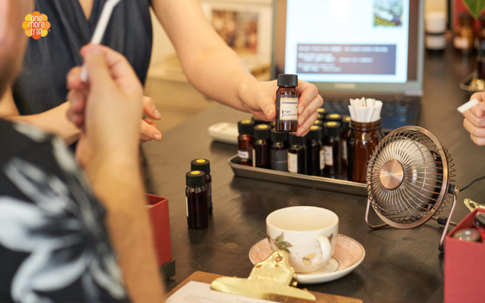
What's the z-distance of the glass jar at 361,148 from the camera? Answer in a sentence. It's roughly 1.30m from the lens.
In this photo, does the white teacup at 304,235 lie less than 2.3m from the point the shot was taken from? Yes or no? yes
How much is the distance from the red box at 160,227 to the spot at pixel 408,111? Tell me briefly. Close to 0.83m.
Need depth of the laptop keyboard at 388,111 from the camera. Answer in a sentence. It's roughly 1.73m from the lens.
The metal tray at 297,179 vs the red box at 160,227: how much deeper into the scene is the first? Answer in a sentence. My estimate is 0.28m.
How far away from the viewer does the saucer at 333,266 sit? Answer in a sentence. The depth is 1.07m.
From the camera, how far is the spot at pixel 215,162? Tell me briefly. Close to 1.49m.
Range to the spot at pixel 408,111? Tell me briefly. 1.73m.
